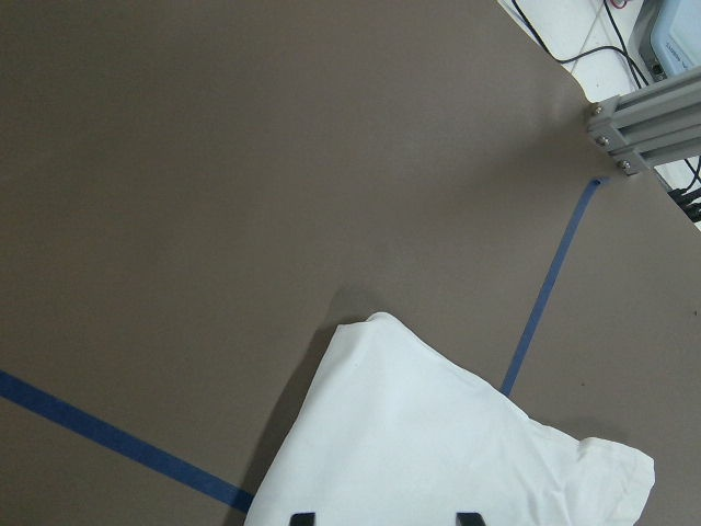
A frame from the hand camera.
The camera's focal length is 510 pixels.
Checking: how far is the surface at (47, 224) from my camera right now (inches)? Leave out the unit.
9.8

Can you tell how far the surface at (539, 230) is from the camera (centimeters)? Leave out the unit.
40.4

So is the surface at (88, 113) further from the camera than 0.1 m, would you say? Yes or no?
yes

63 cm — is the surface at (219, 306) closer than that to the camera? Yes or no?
yes

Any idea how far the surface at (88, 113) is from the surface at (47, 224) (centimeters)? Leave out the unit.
6.0

